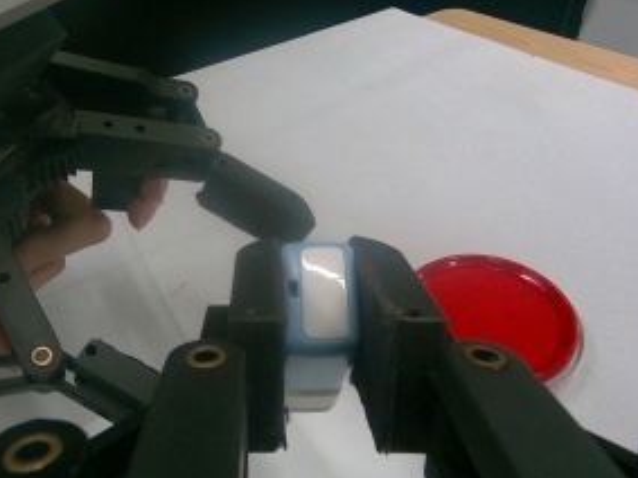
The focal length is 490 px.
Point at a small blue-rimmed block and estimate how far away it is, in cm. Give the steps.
Position in the image: (316, 262)
Opposite edges: (319, 242), (322, 409)
Span in the image = √((322 − 319)² + (409 − 242)²) = 167 px
Physical span ≈ 3.4 cm
Depth = focal length × physical span ÷ span in the image = 490 × 3.4 ÷ 167 = 10.0 cm
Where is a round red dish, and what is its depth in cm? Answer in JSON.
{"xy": [503, 303], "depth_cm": 22.6}
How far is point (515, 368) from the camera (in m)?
0.07
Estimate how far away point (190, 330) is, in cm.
25.4
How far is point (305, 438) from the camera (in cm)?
20.2
